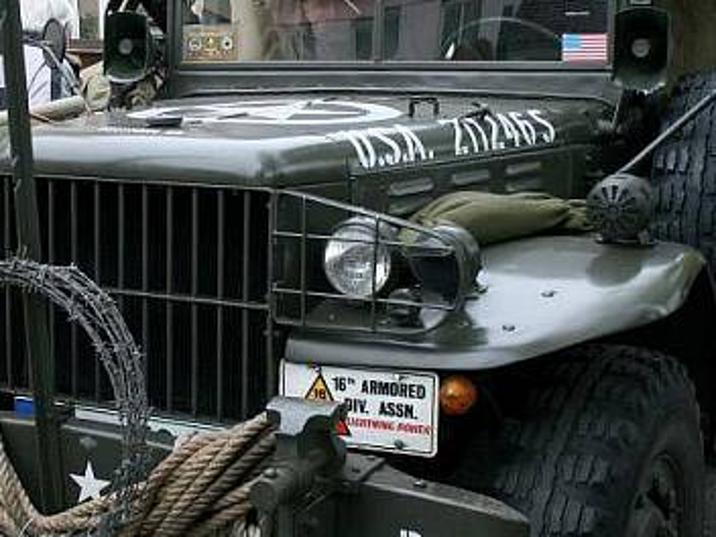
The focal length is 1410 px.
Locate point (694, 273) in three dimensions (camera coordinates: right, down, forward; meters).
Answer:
(0.76, 0.01, 3.32)

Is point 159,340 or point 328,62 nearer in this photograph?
point 159,340

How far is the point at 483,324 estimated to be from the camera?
287 centimetres

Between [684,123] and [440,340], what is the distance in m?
1.32

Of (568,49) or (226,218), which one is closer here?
(226,218)

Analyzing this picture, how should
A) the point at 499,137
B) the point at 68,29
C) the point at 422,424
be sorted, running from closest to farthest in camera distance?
the point at 422,424 → the point at 499,137 → the point at 68,29

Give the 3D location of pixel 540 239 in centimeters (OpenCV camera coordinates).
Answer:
(44, -7, 353)

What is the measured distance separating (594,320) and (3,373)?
1404 millimetres

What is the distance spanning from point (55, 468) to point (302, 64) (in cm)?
188

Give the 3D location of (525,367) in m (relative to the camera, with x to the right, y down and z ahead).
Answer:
(0.36, 0.22, 3.17)

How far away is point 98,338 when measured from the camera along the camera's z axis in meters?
2.82

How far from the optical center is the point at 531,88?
429 cm

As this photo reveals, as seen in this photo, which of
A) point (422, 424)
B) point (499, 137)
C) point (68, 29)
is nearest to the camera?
point (422, 424)

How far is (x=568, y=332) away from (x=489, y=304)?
7.8 inches

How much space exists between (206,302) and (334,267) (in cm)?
30

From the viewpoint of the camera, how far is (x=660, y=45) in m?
4.23

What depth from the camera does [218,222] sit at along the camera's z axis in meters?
3.01

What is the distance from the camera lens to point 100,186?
3139 mm

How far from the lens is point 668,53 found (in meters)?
4.23

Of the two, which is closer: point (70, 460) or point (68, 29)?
point (70, 460)

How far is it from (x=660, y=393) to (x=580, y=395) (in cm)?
20

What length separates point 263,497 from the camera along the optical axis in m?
2.54

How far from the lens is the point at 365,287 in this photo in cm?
297
